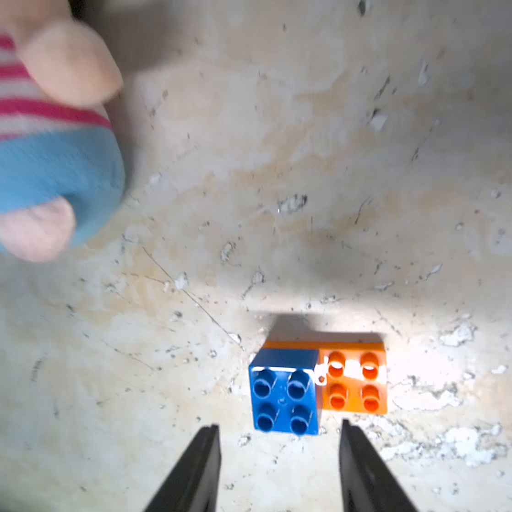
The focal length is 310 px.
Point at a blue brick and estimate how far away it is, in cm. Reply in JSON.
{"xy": [285, 394], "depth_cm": 13.9}
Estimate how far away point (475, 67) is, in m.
0.128
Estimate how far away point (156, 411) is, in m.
0.196
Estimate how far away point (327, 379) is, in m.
0.149
